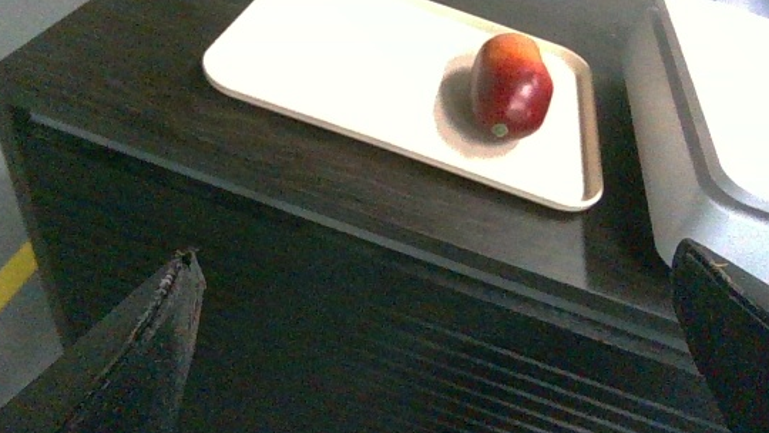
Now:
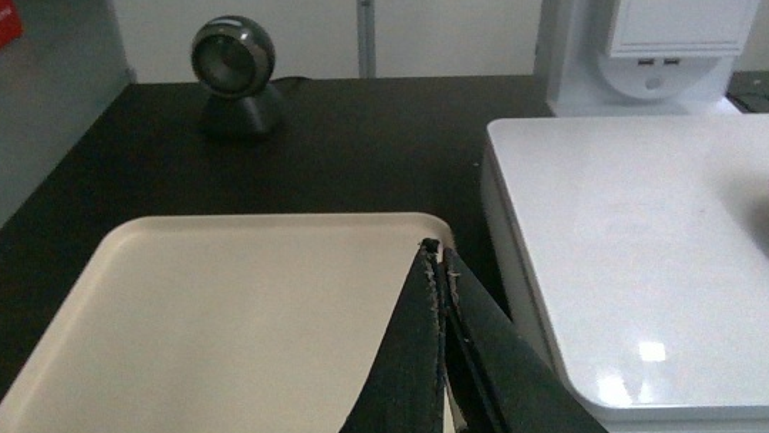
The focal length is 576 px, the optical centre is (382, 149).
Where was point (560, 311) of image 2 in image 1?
[718, 121]
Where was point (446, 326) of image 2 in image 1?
on the gripper
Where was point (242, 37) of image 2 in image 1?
out of view
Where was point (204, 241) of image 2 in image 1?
[367, 3]
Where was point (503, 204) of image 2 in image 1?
[664, 48]
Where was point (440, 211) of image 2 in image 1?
[577, 55]
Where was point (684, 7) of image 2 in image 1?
out of view
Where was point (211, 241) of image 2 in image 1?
[373, 5]
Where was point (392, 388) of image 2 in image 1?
on the gripper
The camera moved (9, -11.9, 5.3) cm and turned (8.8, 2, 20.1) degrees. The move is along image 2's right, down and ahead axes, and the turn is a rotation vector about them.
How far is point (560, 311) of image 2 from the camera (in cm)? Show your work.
In image 1: (718, 121)
Lens distortion: small
Corrected for the turn = (718, 121) rotated by (-8.8, -2, -20.1) degrees = (675, 100)
Parallax in y = 100 - 311 = -211 px
Pixels from centre = 100 - 149 = -49 px
Depth = (focal length · move down - pixels from centre · move ahead) / parallax = (576 · (-11.9) - (-49) · 5.3) / (-211) = (-6854.4 - (-259.7)) / (-211) = -6594.7 / (-211) = 31.3 cm
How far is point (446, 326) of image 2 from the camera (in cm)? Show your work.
In image 1: it moves with the camera, so can't triangulate
Depth by eye ≈ 8.0 cm
